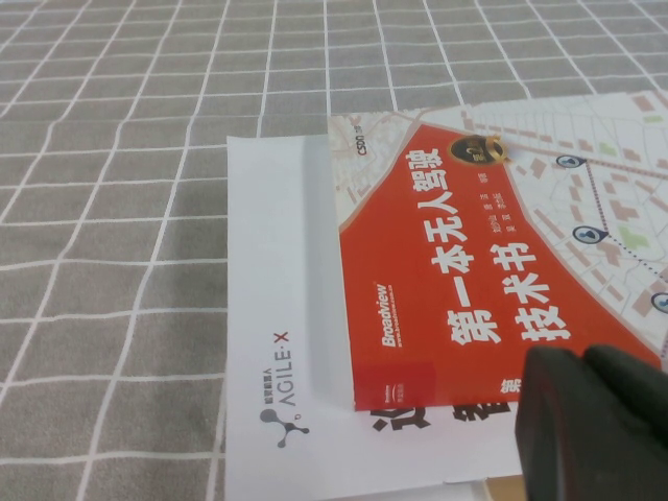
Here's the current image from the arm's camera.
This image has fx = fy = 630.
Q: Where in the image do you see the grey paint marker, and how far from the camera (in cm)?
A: There isn't a grey paint marker in this view.
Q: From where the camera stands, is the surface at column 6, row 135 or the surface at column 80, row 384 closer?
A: the surface at column 80, row 384
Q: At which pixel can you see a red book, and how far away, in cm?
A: column 469, row 271, 25.8 cm
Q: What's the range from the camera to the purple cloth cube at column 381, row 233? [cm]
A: I can't spot any purple cloth cube.
